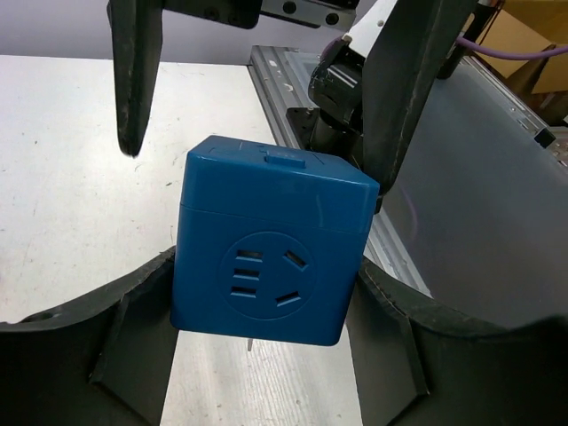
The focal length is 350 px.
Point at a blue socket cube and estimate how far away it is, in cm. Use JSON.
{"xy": [275, 217], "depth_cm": 10.5}
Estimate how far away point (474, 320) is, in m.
0.073
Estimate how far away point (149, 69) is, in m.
0.120
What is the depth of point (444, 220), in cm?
47.3
